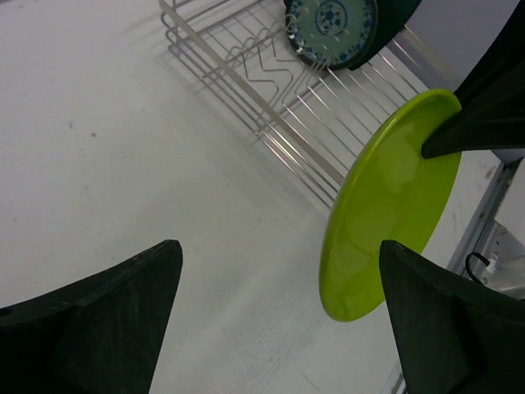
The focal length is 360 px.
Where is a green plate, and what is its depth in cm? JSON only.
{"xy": [394, 192], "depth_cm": 23.8}
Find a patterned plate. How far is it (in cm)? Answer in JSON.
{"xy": [331, 18], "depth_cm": 55.3}
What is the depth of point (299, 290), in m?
0.463
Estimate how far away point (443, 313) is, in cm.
8.5
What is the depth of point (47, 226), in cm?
37.9
